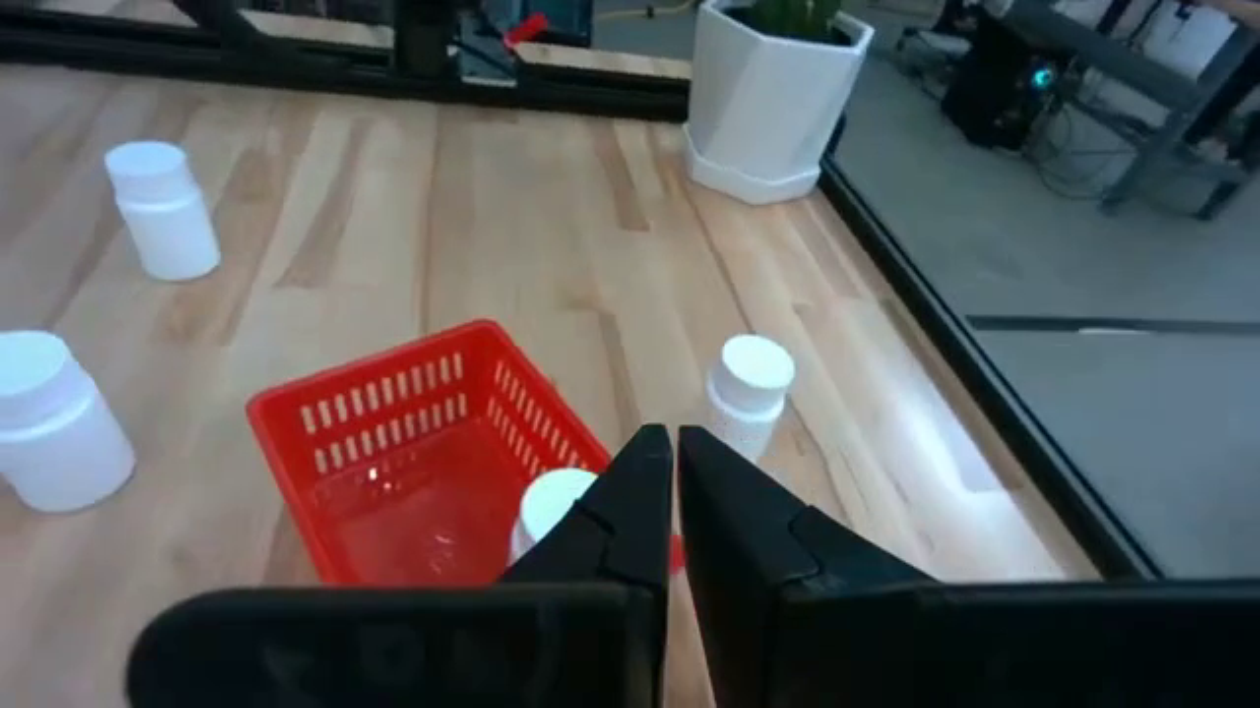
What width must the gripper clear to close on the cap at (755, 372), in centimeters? 3.3
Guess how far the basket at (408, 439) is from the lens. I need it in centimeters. 31.4
